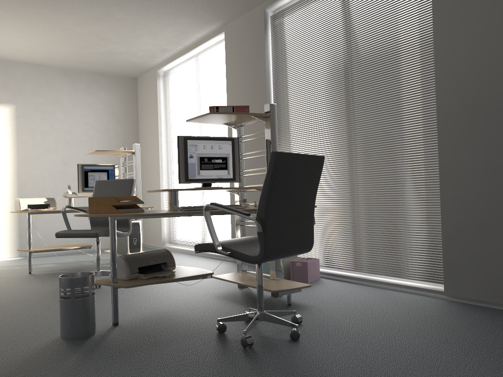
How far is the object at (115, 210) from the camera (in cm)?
304.3
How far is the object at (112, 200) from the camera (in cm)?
304.4
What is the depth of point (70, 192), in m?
5.466
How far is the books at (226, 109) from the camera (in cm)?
360.9
